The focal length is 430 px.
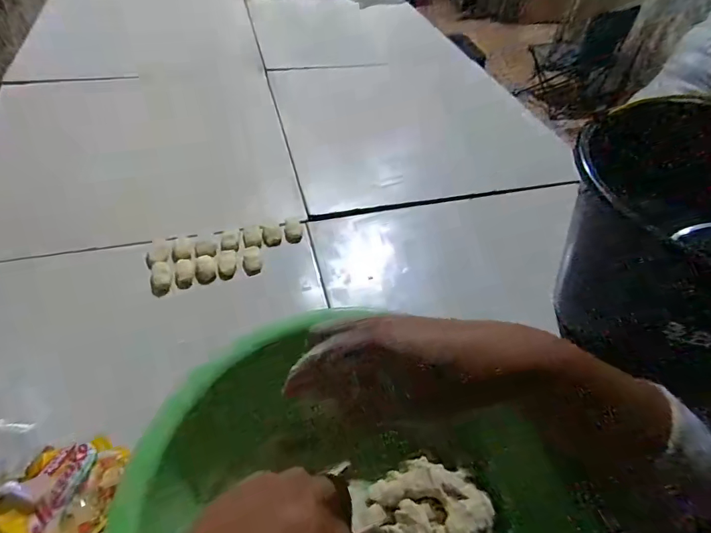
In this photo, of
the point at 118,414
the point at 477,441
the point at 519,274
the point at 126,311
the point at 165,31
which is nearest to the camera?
the point at 477,441

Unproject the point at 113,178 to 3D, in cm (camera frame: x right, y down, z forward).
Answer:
(-50.1, -18.2, 88.4)

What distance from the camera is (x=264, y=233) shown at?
0.567 metres

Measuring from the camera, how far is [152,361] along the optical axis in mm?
469

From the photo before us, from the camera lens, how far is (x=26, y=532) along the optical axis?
12.90 inches

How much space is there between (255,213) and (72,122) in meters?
0.385

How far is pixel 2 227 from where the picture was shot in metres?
0.748

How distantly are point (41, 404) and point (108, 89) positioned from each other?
702 millimetres

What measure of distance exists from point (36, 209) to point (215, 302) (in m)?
0.528

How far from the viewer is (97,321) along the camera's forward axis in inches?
17.71

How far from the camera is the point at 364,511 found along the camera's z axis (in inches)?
13.11

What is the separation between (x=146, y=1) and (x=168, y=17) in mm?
46

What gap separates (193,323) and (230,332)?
0.044m

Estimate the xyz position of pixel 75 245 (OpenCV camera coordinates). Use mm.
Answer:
(-549, -41, 838)

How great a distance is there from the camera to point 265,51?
93.3 centimetres

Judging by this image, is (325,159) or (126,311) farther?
(325,159)

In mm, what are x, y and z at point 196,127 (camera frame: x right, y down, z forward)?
(-355, -310, 951)

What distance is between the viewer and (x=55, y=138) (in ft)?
2.647

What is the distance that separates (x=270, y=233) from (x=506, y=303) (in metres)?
0.441

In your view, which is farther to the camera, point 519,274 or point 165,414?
point 519,274

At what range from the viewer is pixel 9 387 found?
1.219 ft

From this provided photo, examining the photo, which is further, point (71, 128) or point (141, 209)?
point (141, 209)

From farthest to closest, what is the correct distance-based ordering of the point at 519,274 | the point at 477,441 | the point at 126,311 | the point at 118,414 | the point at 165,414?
the point at 519,274, the point at 126,311, the point at 118,414, the point at 477,441, the point at 165,414
